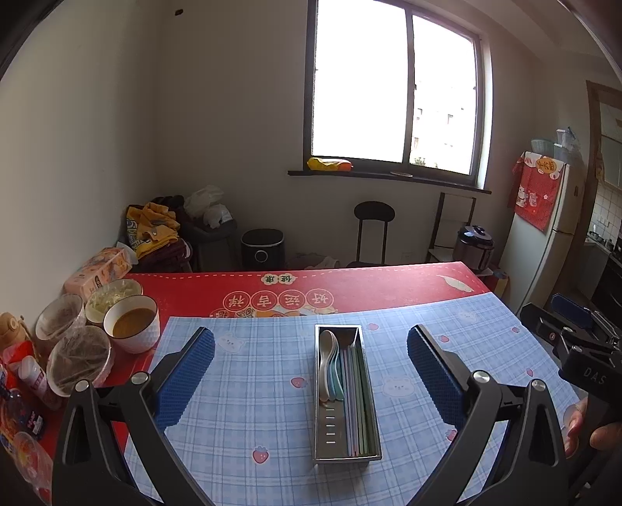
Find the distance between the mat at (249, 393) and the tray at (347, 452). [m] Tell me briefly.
Approximately 0.20 m.
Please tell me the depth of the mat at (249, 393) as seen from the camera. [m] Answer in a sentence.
I'd estimate 0.37 m.
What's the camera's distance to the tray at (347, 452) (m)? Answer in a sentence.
That's 0.28 m.
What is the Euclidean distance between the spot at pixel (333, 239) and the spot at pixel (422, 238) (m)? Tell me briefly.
Looks like 0.68 m.
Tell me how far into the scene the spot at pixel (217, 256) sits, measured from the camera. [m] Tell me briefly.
1.35 m or so.
